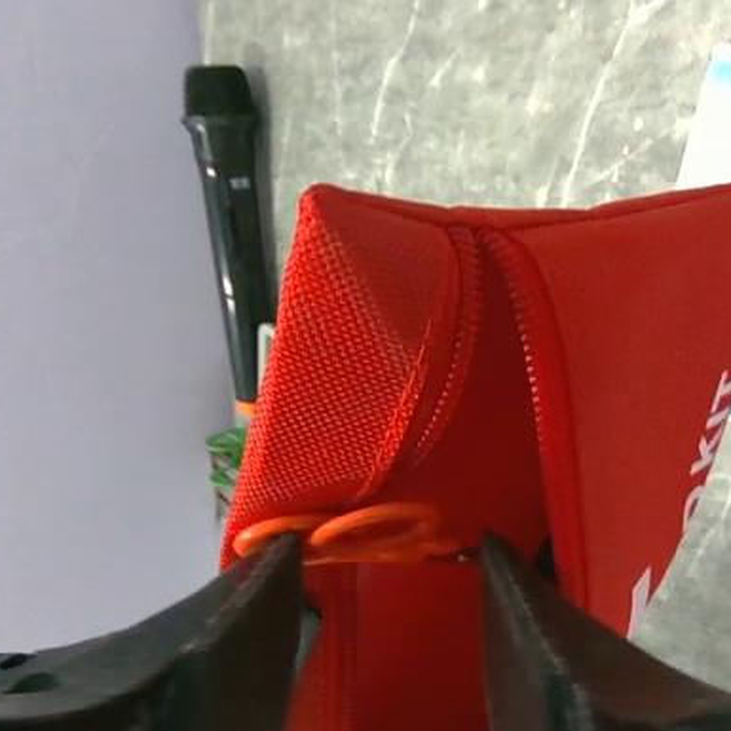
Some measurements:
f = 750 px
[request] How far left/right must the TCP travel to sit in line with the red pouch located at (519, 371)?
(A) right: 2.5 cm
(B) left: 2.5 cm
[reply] A
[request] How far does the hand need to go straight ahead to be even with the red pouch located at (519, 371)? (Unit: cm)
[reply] 2.1 cm.
